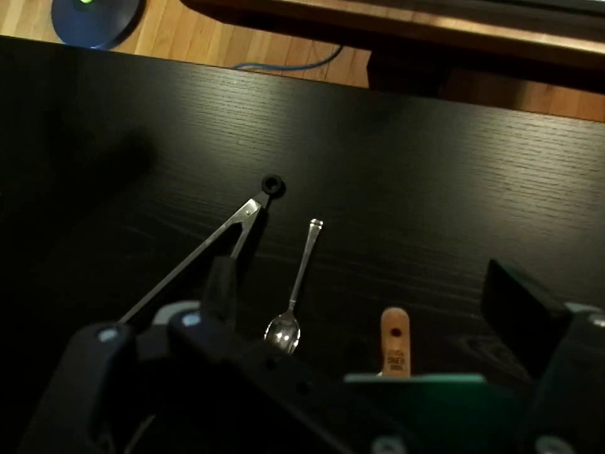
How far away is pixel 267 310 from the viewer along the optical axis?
0.51 m

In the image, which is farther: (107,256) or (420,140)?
(107,256)

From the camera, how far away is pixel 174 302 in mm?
532

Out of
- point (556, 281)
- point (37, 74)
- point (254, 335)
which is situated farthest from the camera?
point (37, 74)

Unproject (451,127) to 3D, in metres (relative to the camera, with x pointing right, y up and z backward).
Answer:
(0.154, 0.104, -0.496)

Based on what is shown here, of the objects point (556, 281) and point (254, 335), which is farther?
point (254, 335)

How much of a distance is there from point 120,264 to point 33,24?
1582 millimetres

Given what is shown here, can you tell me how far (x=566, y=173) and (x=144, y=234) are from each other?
460mm

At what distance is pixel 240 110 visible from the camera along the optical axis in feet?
1.80

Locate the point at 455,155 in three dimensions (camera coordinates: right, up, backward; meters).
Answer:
(0.157, 0.074, -0.491)

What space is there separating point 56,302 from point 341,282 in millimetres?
362

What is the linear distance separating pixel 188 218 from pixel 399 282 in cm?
25.2

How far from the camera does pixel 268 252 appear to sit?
1.699 ft

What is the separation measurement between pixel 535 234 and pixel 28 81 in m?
0.66

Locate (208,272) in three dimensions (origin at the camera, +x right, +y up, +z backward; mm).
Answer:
(-110, -52, -530)

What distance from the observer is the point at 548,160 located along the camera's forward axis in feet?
1.55

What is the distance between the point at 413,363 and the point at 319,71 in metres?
1.17

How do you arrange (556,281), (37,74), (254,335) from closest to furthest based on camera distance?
(556,281) → (254,335) → (37,74)

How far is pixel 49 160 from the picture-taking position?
59.7 cm

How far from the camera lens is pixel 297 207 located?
51.8 centimetres

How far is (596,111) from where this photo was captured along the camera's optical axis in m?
1.28

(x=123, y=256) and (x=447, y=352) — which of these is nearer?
(x=447, y=352)

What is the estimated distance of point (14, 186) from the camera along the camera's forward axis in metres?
0.60
